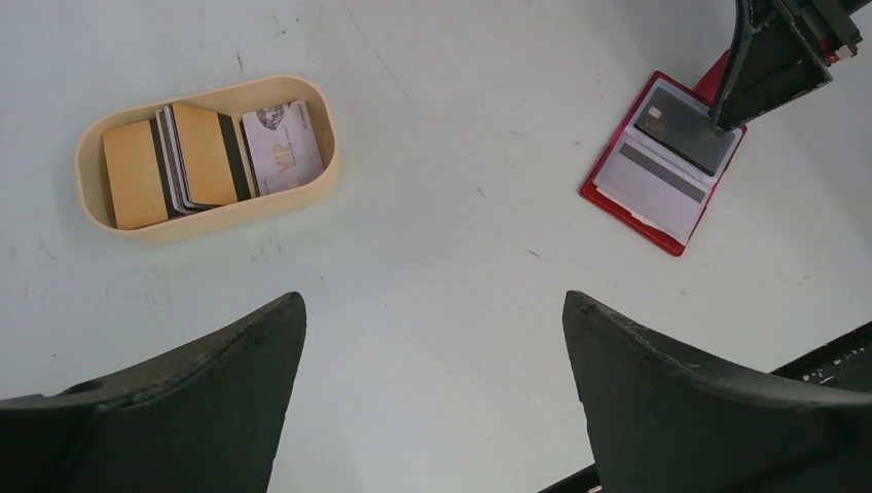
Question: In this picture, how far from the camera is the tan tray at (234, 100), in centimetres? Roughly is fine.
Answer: 36 cm or so.

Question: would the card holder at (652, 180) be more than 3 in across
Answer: Yes

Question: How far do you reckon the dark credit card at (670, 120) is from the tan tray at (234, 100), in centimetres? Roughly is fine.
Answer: About 38 cm apart.

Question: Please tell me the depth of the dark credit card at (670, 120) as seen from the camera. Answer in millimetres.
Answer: About 404 mm.

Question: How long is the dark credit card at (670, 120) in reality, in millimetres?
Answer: I make the dark credit card at (670, 120) about 86 mm.

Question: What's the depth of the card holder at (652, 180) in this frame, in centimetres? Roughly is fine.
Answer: Close to 39 cm.

